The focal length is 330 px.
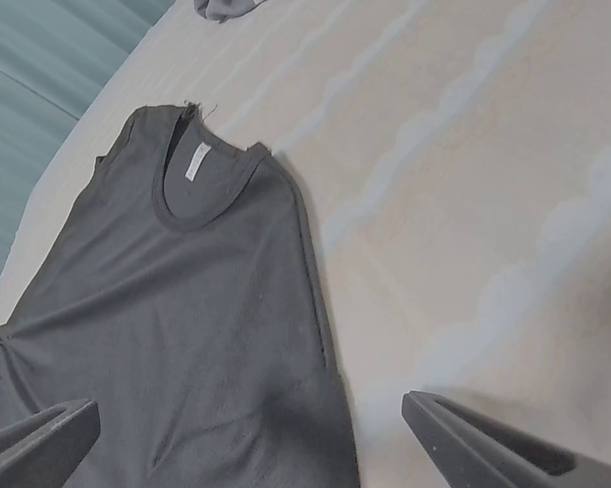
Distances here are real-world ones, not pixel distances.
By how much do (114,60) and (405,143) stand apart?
64.39 inches

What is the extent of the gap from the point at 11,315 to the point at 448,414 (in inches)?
26.09

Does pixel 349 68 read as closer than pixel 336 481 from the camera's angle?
No

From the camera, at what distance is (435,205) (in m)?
0.132

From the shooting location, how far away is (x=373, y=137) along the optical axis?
6.55 inches

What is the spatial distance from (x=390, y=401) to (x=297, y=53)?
0.251m

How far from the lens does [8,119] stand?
46.33 inches

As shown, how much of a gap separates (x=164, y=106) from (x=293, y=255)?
0.964ft

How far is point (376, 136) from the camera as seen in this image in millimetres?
165

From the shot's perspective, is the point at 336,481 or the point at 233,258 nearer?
the point at 336,481

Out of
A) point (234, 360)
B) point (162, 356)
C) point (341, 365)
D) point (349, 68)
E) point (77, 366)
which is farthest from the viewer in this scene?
point (77, 366)

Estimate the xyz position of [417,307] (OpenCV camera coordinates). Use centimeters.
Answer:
(4.1, 2.3, 12.0)

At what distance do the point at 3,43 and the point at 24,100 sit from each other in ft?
0.968

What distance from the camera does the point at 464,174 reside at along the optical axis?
13.0cm

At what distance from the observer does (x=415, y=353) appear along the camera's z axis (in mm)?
113

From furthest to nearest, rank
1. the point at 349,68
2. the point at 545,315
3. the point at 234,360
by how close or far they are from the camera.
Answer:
the point at 349,68, the point at 234,360, the point at 545,315

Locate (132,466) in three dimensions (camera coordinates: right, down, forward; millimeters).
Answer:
(-94, 130, 154)

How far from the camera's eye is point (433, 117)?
0.149m

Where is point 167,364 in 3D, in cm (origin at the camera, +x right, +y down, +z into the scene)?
(-7.6, 6.9, 17.3)

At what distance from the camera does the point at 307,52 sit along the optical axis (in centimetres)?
24.0

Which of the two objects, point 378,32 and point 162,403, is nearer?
point 162,403

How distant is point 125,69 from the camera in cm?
87.3

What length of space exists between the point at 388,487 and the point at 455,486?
0.037 metres
